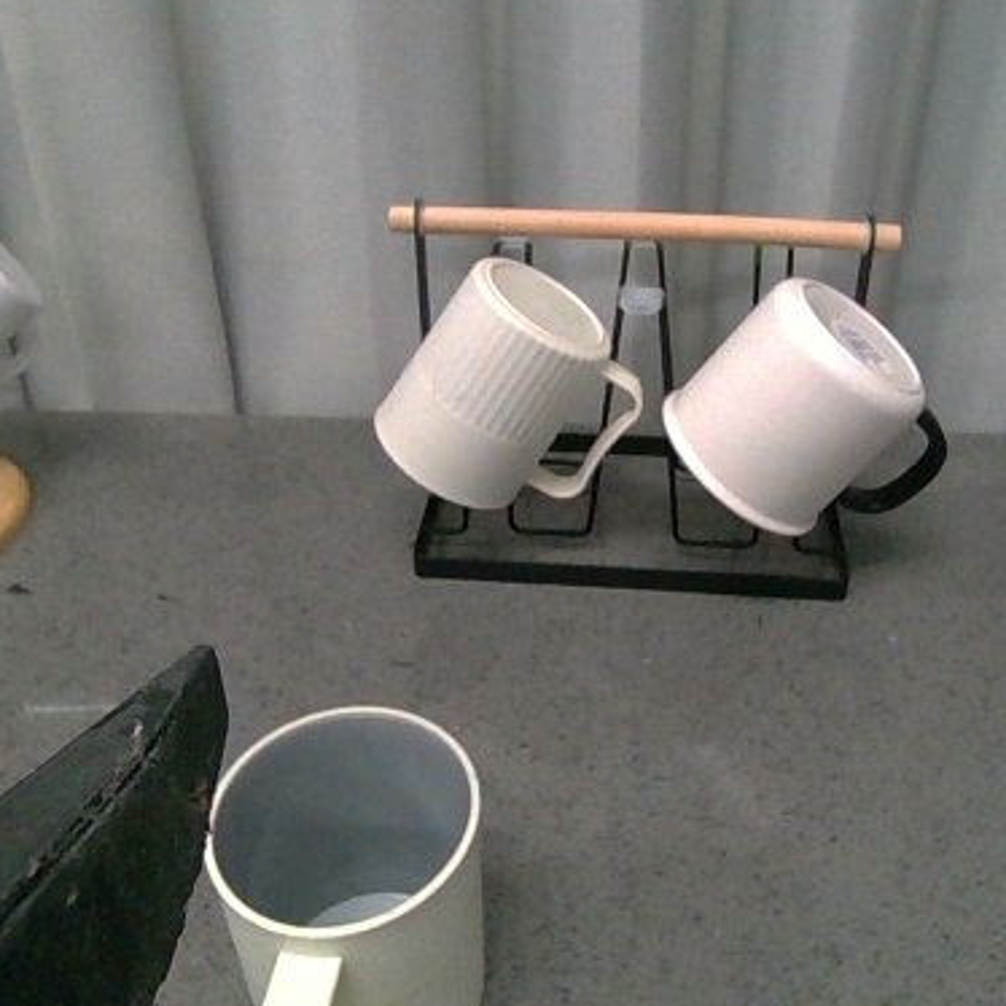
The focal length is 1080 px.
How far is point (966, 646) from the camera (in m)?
0.515
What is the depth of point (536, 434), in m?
0.503
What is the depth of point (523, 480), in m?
0.526
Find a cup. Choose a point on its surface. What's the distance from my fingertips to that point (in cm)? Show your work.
Where the fingertips would meet: pixel (640, 675), depth ≈ 10.0 cm
Cup: pixel (509, 361), depth ≈ 48.0 cm
Forward = object depth - fingertip depth = 48.0 - 10.0 = 38.0 cm
Right of the fingertips ≈ -2.9 cm
Down from the fingertips ≈ -5.5 cm
Total distance = √(forward² + right² + down²) = √(38.0² + (-2.9)² + (-5.5)²) = 38.5 cm
